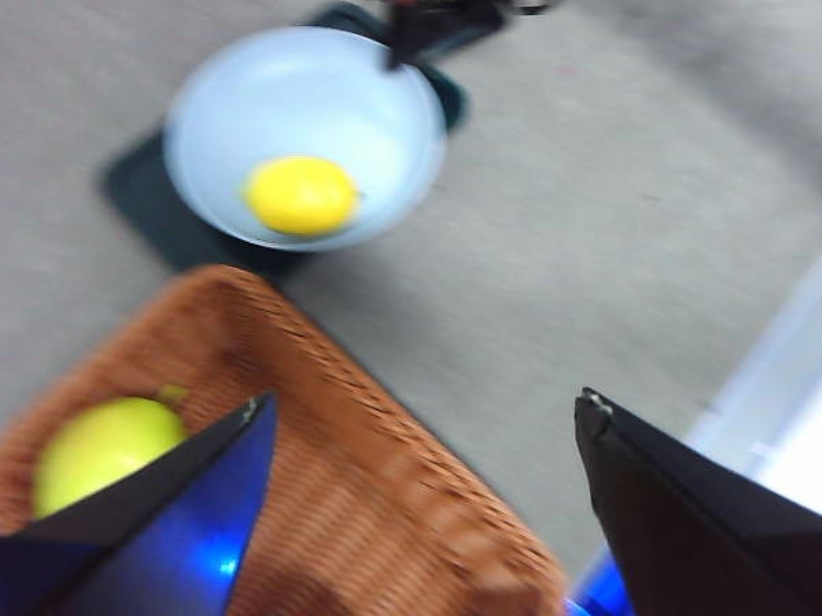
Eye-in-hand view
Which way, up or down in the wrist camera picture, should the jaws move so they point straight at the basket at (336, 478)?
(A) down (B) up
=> A
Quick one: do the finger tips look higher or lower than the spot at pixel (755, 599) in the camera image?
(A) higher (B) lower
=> A
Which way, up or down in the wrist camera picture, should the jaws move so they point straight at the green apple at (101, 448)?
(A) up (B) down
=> B
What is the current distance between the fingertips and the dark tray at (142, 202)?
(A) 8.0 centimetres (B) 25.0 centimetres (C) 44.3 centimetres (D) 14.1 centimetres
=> C
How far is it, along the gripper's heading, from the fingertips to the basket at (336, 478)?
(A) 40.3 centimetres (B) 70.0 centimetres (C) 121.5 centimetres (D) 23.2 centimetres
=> D
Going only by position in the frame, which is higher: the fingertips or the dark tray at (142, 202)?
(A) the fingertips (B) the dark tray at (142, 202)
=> B
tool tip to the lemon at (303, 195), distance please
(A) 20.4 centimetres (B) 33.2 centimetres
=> B
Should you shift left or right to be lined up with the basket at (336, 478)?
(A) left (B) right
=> A
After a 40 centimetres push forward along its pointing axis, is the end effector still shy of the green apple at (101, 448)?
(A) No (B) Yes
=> A
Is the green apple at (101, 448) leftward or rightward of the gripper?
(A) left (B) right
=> A
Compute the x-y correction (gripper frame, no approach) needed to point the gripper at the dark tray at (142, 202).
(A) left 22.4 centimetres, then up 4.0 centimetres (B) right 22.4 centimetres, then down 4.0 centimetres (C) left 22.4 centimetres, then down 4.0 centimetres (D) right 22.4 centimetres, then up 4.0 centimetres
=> C
